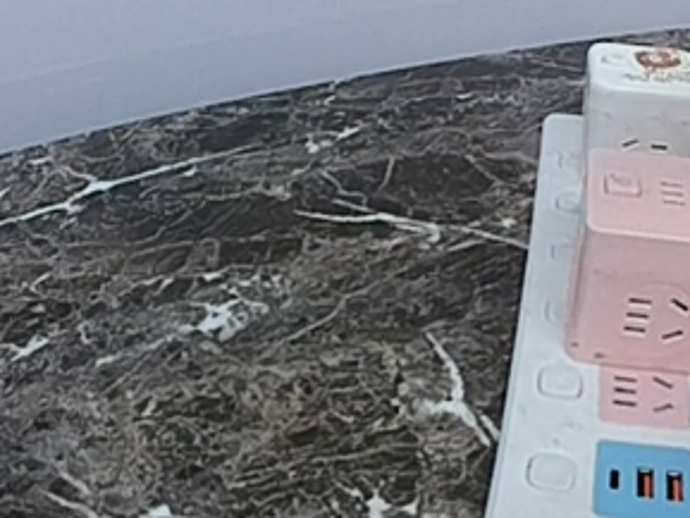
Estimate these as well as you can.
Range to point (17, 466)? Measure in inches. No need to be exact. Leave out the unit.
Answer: 12
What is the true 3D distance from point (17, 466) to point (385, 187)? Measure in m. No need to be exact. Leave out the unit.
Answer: 0.25
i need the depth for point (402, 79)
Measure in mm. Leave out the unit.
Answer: 593
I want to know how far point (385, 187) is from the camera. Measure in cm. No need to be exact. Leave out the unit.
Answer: 46
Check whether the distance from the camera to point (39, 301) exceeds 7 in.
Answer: yep
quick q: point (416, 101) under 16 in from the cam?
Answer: nope
